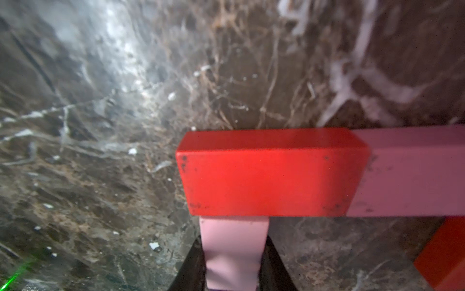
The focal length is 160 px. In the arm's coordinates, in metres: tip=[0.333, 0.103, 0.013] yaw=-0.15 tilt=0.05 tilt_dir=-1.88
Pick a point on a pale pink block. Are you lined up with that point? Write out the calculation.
Pale pink block: at (234, 264)
Where the gripper would land: (231, 242)
Gap right in the image ≈ 0.001 m
Gap up in the image ≈ 0.005 m (measured parallel to the ground, though from here the point appears below the landing spot)
Image right, in the arm's axes = (cos(yaw), sin(yaw)) = (cos(-0.15), sin(-0.15)) = (0.989, -0.149)
Image up, in the arm's axes = (-sin(yaw), cos(yaw)) = (0.149, 0.989)
Move = gap right × image right + gap up × image up = 0.001 × (0.989, -0.149) + 0.005 × (0.149, 0.989) = (0.002, 0.005) m
New position = tip + move = (0.333, 0.103) + (0.002, 0.005) = (0.335, 0.108) m
Distance to move = √(0.002² + 0.005²) = 0.005 m
Lined up (within 0.02 m)? 0.005 < 0.02, so yes
